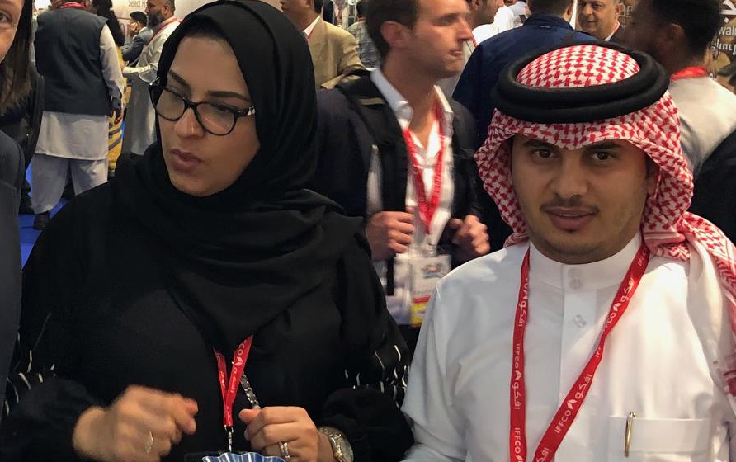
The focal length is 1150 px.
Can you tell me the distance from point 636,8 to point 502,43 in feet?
2.87

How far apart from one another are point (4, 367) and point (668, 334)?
1004 mm

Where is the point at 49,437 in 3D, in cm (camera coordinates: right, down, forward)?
(-48, 31, 172)

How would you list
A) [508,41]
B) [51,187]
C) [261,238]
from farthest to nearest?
[51,187], [508,41], [261,238]

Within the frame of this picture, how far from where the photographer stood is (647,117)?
1.56 meters

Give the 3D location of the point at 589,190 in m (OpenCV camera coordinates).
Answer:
(0.30, -0.05, 1.55)

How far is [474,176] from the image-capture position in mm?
3375

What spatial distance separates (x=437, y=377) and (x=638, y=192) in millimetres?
405

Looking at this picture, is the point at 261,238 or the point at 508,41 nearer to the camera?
the point at 261,238

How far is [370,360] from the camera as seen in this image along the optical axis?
1.93 m

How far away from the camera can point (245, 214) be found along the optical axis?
73.4 inches

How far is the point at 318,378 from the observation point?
73.7 inches

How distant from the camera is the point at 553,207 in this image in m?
1.58

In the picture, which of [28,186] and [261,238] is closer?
[261,238]

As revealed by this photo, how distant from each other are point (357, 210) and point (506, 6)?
20.2ft

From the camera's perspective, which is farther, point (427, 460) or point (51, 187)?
point (51, 187)

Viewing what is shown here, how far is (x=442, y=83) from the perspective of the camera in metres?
5.80

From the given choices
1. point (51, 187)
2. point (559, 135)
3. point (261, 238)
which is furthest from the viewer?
point (51, 187)

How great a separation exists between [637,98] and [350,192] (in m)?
1.71

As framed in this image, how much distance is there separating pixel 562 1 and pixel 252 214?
150 inches

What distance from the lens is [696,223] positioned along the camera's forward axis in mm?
1679

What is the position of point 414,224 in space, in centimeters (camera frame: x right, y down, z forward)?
(13, -2, 320)

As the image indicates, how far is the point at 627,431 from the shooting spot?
5.08ft
